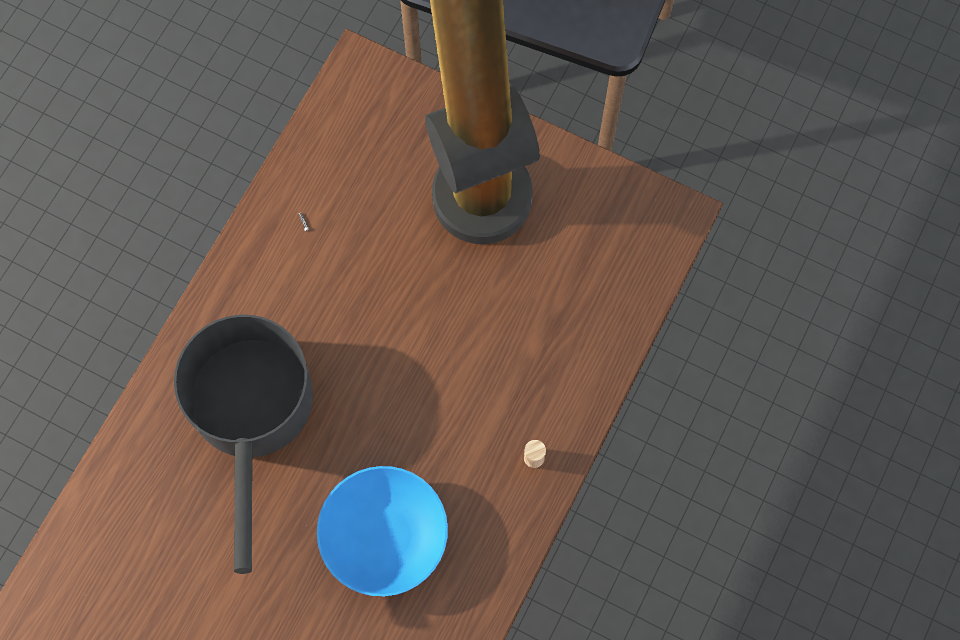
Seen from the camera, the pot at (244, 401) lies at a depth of 6.5 feet.
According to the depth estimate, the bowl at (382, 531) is 6.3 feet from the camera.
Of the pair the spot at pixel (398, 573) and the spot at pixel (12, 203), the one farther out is the spot at pixel (12, 203).
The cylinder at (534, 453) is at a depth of 6.3 feet.
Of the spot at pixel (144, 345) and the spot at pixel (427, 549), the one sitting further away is the spot at pixel (144, 345).
